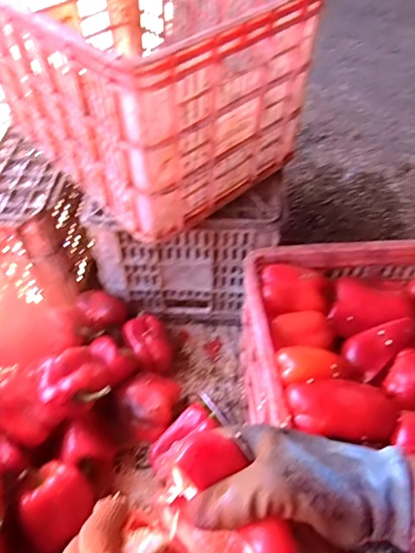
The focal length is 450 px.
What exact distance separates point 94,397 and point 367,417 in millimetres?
398

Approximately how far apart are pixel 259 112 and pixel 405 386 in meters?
0.422

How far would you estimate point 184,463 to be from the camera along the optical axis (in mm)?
307

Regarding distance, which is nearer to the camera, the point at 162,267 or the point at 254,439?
the point at 254,439

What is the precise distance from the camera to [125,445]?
2.568 ft

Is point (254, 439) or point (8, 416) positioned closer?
point (254, 439)

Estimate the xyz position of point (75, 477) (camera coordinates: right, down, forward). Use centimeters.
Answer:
(-20.0, 30.2, 66.4)

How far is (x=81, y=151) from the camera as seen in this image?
0.688 m

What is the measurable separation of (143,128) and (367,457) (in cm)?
41.0

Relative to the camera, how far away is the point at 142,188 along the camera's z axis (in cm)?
60.6

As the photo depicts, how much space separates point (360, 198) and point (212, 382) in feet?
2.171

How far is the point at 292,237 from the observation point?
3.618ft

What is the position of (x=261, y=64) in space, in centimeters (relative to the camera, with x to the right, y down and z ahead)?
(7.1, -28.5, 59.7)

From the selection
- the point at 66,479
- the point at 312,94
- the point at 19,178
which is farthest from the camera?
the point at 312,94

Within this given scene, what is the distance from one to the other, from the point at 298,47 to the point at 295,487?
593 mm

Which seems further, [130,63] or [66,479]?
[66,479]

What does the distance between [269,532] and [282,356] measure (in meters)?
0.285

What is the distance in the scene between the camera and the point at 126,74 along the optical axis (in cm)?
47.4

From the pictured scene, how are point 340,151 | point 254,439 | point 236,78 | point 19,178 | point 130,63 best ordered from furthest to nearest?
point 340,151 > point 19,178 > point 236,78 > point 130,63 > point 254,439

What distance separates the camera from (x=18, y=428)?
66.3 centimetres

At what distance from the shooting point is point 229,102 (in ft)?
2.012

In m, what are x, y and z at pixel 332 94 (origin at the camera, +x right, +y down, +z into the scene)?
(0.426, -0.627, 1.551)

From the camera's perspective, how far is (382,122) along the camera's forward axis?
1444mm
